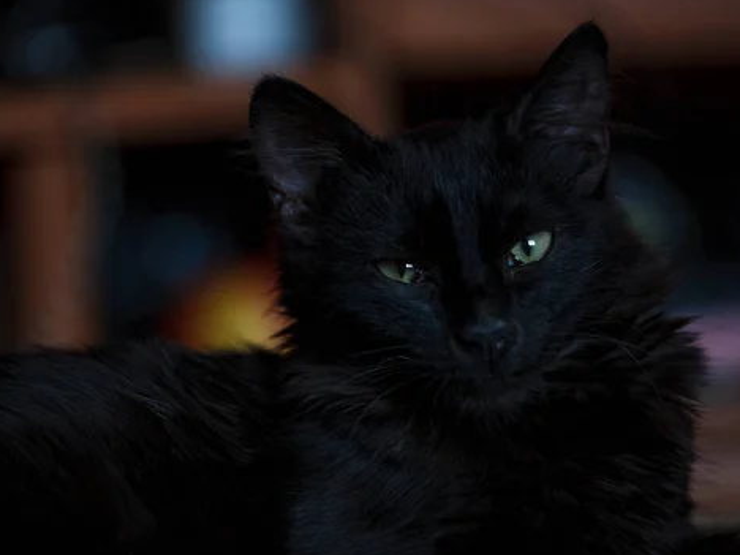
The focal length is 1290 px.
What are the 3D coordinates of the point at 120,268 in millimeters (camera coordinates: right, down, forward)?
(-503, -19, 2598)

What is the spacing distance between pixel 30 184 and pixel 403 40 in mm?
719

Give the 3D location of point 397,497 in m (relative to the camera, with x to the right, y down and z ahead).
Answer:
(0.02, 0.18, 1.06)

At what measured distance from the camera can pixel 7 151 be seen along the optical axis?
2.35m

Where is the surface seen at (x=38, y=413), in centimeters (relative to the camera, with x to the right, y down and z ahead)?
(-29, 12, 112)

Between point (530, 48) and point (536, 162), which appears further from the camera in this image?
point (530, 48)

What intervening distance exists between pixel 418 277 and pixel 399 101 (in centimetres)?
126

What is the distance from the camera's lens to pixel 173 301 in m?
2.58

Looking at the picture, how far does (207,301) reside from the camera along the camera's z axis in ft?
8.26

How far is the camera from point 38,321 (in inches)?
90.3

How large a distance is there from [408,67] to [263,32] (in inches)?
12.7

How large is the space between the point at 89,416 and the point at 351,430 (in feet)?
0.76

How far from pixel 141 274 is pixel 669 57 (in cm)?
111

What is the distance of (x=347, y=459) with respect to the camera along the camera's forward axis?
3.64ft

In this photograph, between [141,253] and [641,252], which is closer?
[641,252]

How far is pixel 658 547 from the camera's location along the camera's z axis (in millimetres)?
1068

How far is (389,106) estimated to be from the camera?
2277 mm

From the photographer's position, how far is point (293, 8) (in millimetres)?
2474

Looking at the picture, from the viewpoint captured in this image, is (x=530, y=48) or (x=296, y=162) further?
(x=530, y=48)

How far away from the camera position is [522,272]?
3.69 feet

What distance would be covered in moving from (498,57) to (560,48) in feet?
3.76
